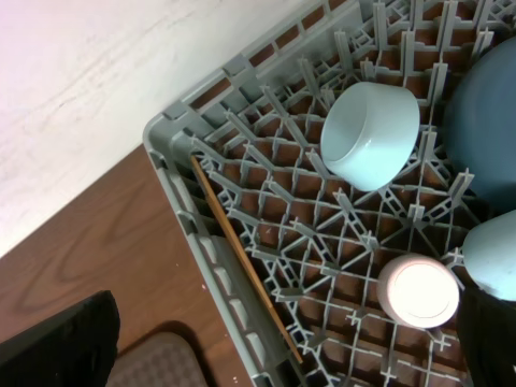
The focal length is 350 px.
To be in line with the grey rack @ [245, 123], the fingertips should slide 2 in to the left.
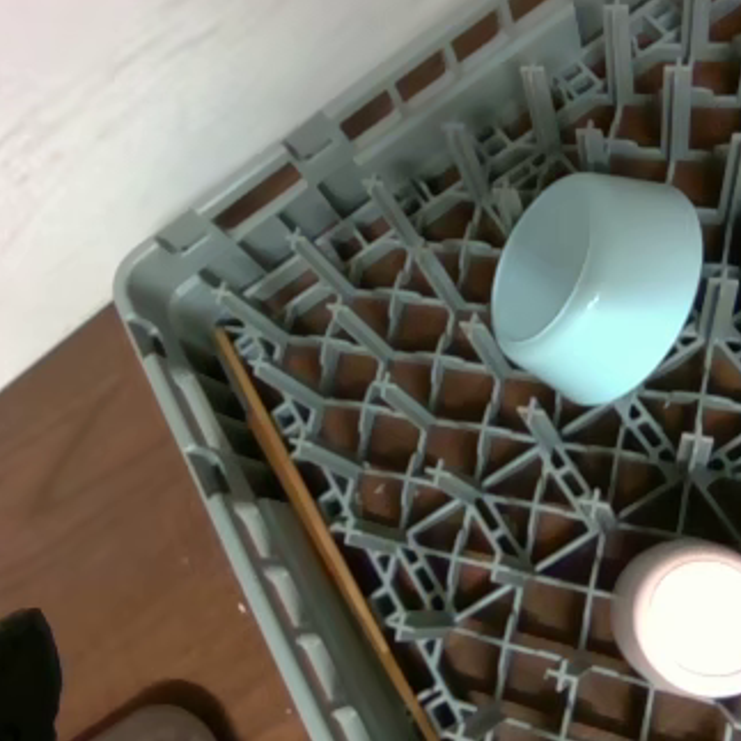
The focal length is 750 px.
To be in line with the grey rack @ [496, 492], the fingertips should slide 2 in to the right.
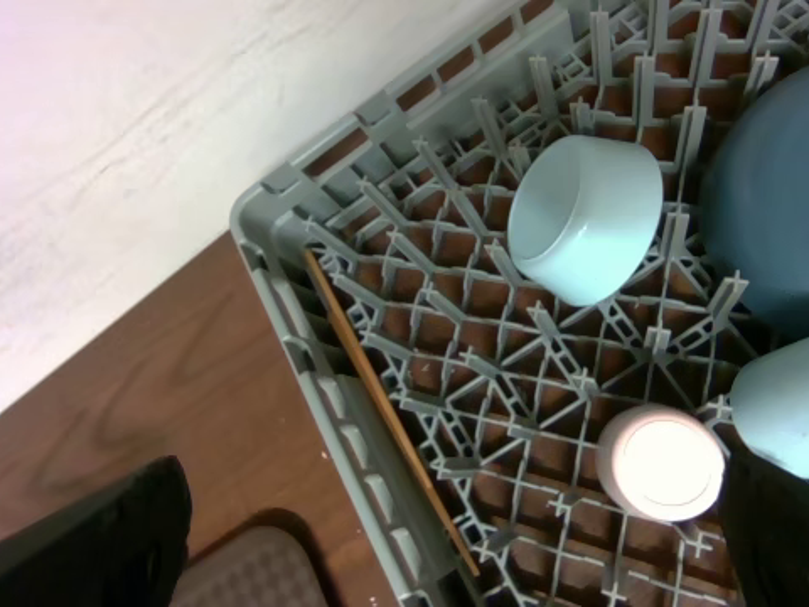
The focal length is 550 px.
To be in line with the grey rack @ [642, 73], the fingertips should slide 6 in to the right.
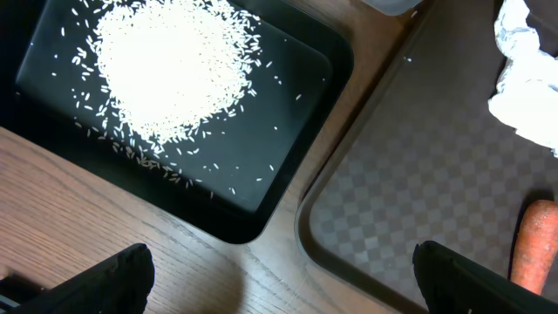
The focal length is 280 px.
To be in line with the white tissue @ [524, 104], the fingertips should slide 8 in to the right.
